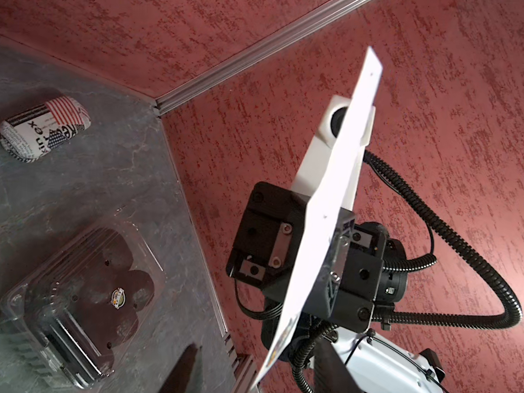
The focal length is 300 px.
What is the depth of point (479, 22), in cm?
68.0
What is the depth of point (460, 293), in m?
0.70
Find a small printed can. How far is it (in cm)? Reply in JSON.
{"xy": [43, 127], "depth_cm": 43.8}
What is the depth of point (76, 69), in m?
0.59
